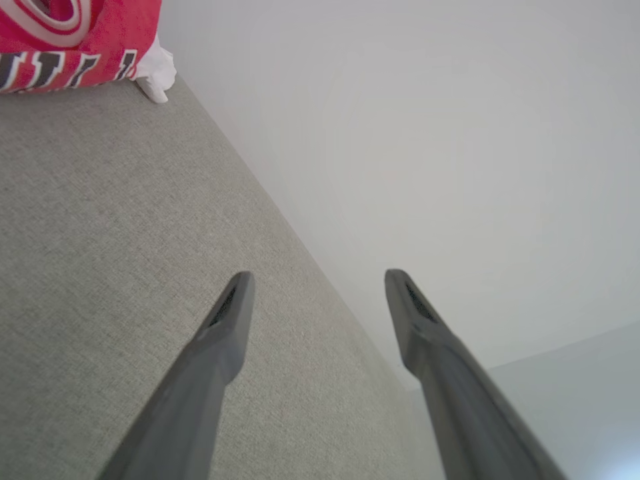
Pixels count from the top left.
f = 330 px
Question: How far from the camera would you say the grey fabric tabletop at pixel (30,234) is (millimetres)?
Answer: about 161 millimetres

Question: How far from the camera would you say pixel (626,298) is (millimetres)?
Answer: about 665 millimetres

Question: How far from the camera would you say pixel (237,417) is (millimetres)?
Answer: about 218 millimetres

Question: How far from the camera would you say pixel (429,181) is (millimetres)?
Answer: about 558 millimetres

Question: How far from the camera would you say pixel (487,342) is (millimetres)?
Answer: about 751 millimetres

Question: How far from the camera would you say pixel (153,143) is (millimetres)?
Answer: about 270 millimetres

